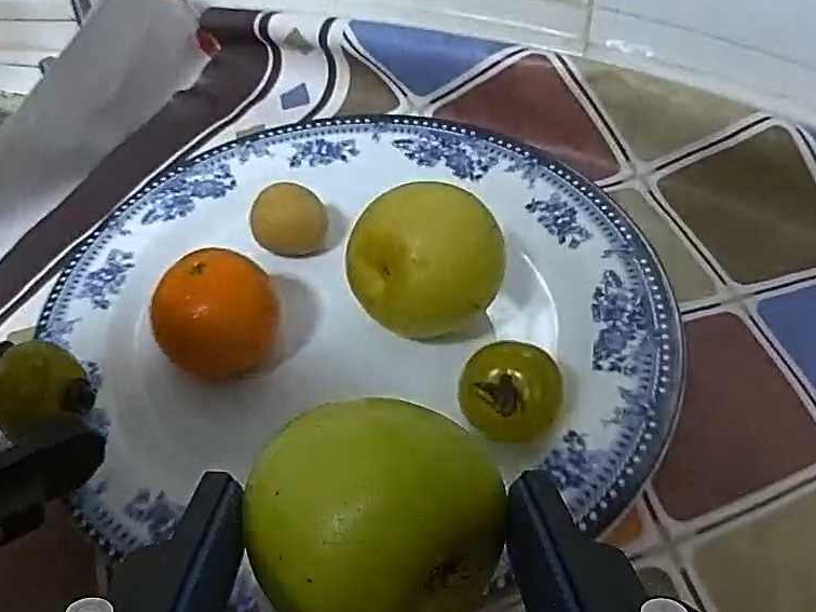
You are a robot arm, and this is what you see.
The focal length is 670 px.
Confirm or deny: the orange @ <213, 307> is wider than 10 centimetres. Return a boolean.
false
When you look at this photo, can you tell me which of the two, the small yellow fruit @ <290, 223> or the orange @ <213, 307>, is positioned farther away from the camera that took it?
the small yellow fruit
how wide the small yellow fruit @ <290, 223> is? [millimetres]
approx. 29 millimetres
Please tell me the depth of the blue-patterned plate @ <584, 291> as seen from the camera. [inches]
approx. 8.8 inches
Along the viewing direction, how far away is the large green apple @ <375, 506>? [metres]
approx. 0.100 metres
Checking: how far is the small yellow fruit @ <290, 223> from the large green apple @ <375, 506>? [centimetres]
approx. 15.6 centimetres
